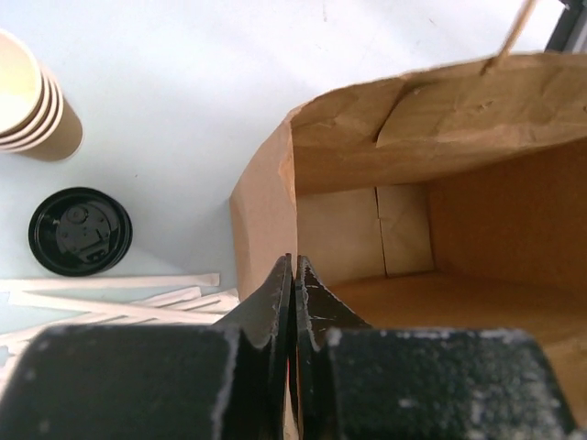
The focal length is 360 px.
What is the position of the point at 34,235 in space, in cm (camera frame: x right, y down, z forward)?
(-26.0, 1.2, 35.1)

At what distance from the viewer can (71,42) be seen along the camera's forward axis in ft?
1.323

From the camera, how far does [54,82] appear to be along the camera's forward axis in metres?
0.312

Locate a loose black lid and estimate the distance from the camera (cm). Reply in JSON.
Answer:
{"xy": [80, 231], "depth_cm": 37.2}

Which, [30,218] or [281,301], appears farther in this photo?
[30,218]

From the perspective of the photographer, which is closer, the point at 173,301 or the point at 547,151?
the point at 547,151

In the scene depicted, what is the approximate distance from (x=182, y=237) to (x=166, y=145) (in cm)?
10.9

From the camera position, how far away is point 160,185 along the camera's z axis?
41.0 centimetres

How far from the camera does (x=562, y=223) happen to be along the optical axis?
0.919 feet

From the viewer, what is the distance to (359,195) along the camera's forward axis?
1.426 ft

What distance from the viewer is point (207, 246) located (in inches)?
16.35

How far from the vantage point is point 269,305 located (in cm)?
9.3

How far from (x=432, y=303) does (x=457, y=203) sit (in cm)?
13.9

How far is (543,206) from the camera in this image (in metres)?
0.294

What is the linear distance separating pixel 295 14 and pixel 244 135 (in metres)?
0.178

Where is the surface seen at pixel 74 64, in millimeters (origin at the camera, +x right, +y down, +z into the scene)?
(-252, -179, 402)

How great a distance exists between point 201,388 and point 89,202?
40.1 cm

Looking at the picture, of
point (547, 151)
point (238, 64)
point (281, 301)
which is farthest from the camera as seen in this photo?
point (238, 64)
